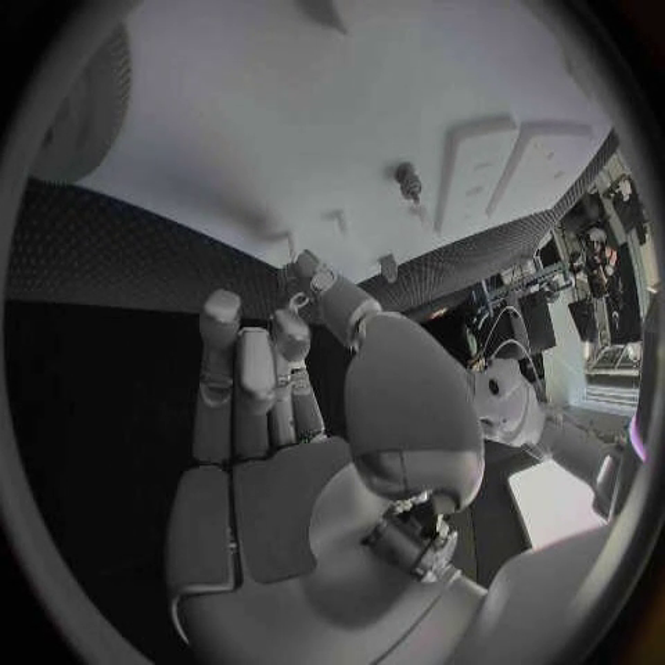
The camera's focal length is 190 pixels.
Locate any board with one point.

[276, 125]

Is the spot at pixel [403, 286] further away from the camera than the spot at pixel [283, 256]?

Yes.

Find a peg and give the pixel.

[408, 175]

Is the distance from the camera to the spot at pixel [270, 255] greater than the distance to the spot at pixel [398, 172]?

Yes.

